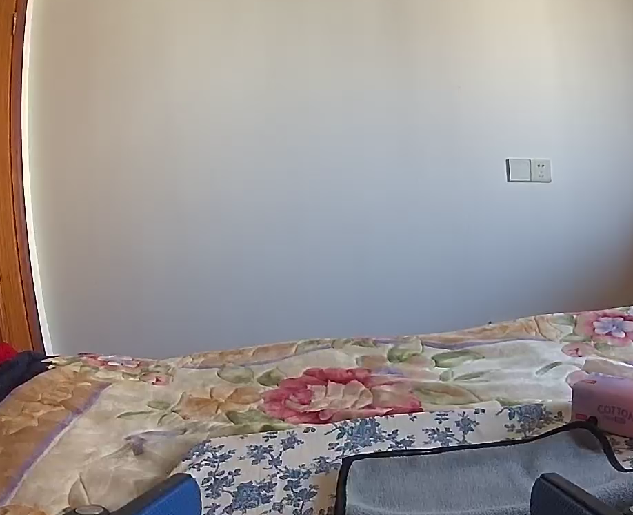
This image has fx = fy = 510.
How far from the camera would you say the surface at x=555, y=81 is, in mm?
1732 mm
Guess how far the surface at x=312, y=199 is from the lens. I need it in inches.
71.7 in
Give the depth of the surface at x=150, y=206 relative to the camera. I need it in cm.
185.3 cm
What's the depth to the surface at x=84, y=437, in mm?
681 mm
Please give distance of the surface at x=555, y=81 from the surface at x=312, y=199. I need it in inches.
40.4 in
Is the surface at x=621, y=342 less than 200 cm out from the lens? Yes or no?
yes
